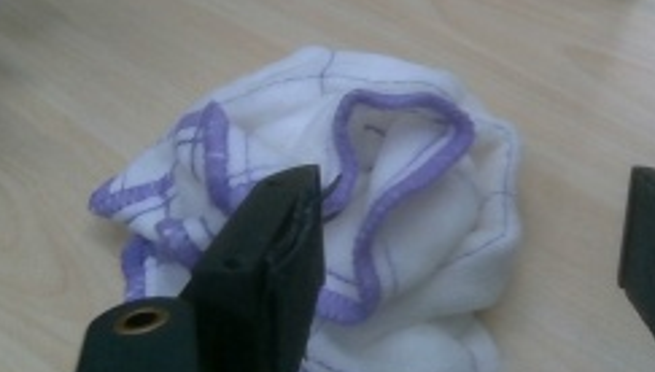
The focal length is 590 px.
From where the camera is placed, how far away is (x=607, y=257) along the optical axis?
171 mm

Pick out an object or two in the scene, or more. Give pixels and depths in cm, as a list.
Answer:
- cloth [389,249]: 13.6 cm

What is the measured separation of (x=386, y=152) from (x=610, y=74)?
0.414 feet

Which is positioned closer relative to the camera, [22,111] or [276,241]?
[276,241]

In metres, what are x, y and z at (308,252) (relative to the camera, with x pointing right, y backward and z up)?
(-0.002, -0.085, -0.009)

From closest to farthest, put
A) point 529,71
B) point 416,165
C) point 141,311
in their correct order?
point 141,311, point 416,165, point 529,71

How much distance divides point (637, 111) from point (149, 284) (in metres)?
0.18

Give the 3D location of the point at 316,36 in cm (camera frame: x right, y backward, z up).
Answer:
(-0.4, -26.4, 6.7)

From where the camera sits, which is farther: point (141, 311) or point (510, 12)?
point (510, 12)

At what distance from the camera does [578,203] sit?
0.608ft

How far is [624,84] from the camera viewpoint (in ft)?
0.70

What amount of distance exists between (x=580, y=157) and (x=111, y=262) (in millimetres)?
163

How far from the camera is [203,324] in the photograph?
0.07 m

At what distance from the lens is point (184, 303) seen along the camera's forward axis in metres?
0.07

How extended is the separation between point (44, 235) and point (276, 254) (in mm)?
172

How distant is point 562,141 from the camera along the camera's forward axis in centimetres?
20.2

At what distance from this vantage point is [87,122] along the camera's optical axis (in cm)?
25.4

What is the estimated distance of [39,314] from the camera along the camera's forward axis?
0.658 ft
